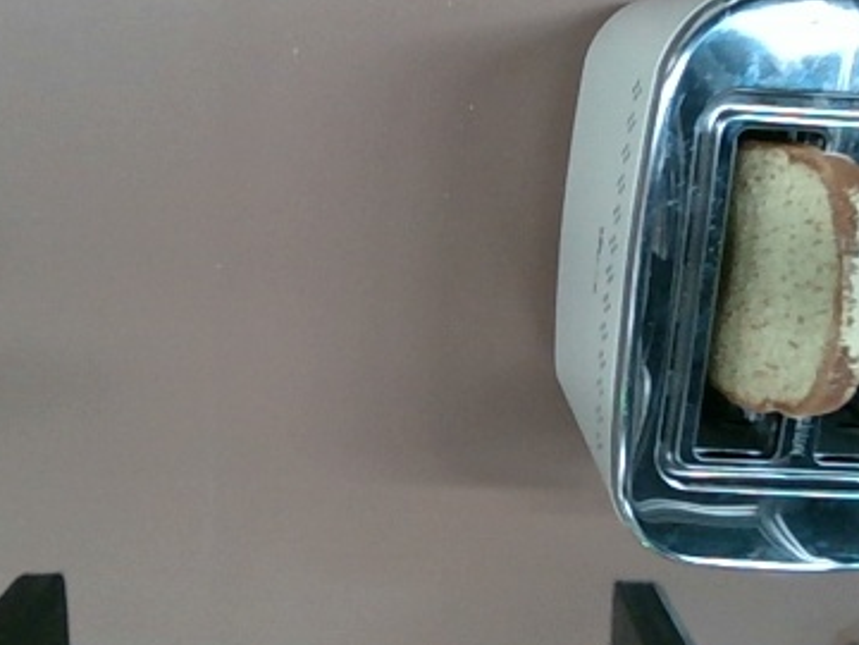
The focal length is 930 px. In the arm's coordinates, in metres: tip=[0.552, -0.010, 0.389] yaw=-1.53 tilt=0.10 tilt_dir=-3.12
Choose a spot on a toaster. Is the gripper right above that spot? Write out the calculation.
Toaster: at (631, 261)
Spot straight below the gripper: (384, 223)
Gap right in the image: about 0.103 m
Gap up in the image: about 0.012 m (measured in the arm's xy plane; from this camera angle, the point appears below the landing spot)
Image right, in the arm's axes = (cos(yaw), sin(yaw)) = (cos(-1.53), sin(-1.53)) = (0.041, -0.999)
Image up, in the arm's axes = (-sin(yaw), cos(yaw)) = (0.999, 0.041)
Move = gap right * image right + gap up * image up = 0.103 * (0.041, -0.999) + 0.012 * (0.999, 0.041) = (0.016, -0.102) m
New position = tip + move = (0.552, -0.010) + (0.016, -0.102) = (0.568, -0.112) m
Length of the move = sqrt(0.016^2 + (-0.102)^2) = 0.103 m
Lined up (within 0.02 m)? 0.103 >= 0.02, so no
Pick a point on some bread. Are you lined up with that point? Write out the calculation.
Bread: at (788, 287)
Spot straight below the gripper: (384, 223)
Gap right in the image: about 0.156 m
Gap up in the image: about 0.007 m (measured in the arm's xy plane; from this camera angle, the point appears below the landing spot)
Image right, in the arm's axes = (cos(yaw), sin(yaw)) = (cos(-1.53), sin(-1.53)) = (0.041, -0.999)
Image up, in the arm's axes = (-sin(yaw), cos(yaw)) = (0.999, 0.041)
Move = gap right * image right + gap up * image up = 0.156 * (0.041, -0.999) + 0.007 * (0.999, 0.041) = (0.013, -0.156) m
New position = tip + move = (0.552, -0.010) + (0.013, -0.156) = (0.565, -0.166) m
Length of the move = sqrt(0.013^2 + (-0.156)^2) = 0.157 m
Lined up (within 0.02 m)? 0.157 >= 0.02, so no
